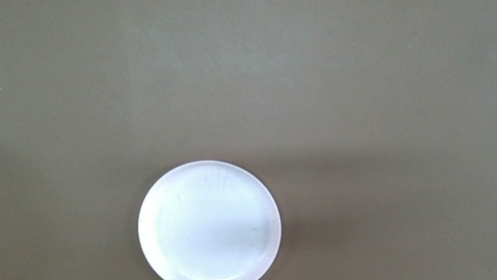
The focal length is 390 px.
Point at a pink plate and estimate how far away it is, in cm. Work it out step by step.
Location: (209, 228)
Endpoints: (138, 228), (281, 228)
Span in the image = 281 − 138 = 143 px
Real span ≈ 18.5 cm
Depth = focal length × real span / span in the image = 390 × 18.5 / 143 = 50.5 cm
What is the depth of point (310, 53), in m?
0.47
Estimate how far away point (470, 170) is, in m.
0.51
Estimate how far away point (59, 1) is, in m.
0.45
